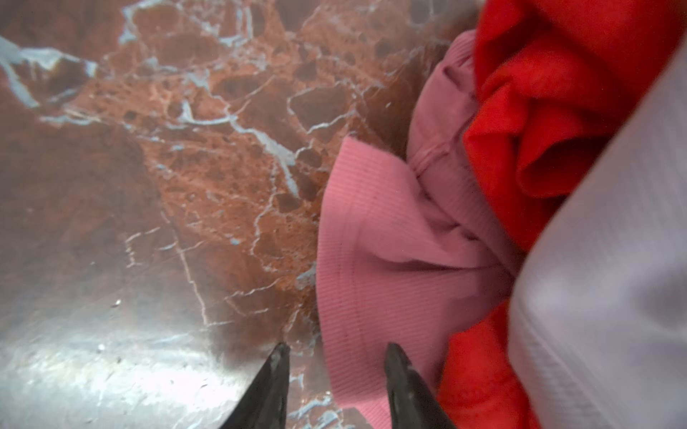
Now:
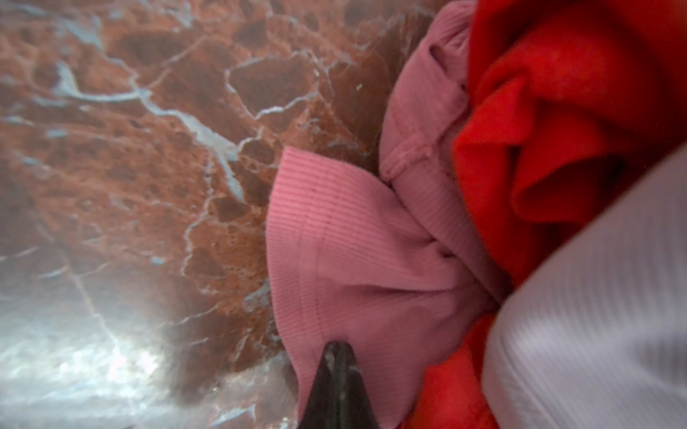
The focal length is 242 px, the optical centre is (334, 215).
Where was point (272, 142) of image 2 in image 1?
[320, 151]
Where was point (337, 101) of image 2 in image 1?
[370, 117]
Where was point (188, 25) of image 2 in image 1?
[263, 69]
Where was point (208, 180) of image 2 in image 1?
[273, 180]
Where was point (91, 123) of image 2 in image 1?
[198, 140]
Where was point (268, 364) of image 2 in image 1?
[315, 338]
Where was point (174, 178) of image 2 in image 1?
[249, 179]
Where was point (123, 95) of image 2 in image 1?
[219, 120]
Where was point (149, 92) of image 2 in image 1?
[236, 117]
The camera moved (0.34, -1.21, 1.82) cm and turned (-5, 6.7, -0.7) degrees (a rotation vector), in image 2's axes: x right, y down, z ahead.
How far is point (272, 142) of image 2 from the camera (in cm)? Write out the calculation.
In image 1: (320, 151)
Lens distortion: small
With the camera's turn undone = (320, 151) rotated by (5, -6.7, 0.7) degrees = (291, 126)
Disparity in x = 291 - 272 = 19 px
Pixels from centre = 291 - 334 = -43 px
Depth = (focal length * move right - pixels from centre * move ahead) / disparity = (242 * 0.34 - (-43) * 1.82) / 19 = (82.28 - (-78.26)) / 19 = 160.54 / 19 = 8.4 cm
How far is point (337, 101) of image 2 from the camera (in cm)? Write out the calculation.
In image 1: (370, 117)
Lens distortion: small
With the camera's turn undone = (370, 117) rotated by (5, -6.7, 0.7) degrees = (344, 93)
Disparity in y = 93 - 101 = -8 px, too small to triangulate
Depth by eye ≈ 8.8 cm
